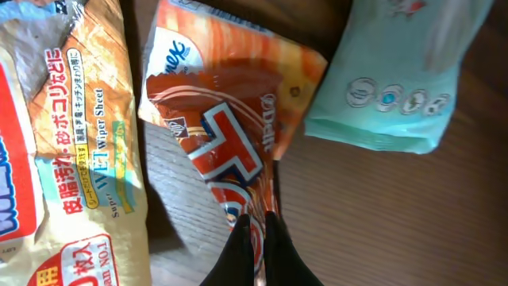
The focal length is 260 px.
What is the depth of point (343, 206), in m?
0.165
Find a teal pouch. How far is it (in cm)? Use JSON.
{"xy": [382, 110], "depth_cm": 12.2}
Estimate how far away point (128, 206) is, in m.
0.138
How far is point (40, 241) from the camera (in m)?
0.115
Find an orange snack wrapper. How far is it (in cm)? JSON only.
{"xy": [232, 76], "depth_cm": 11.0}
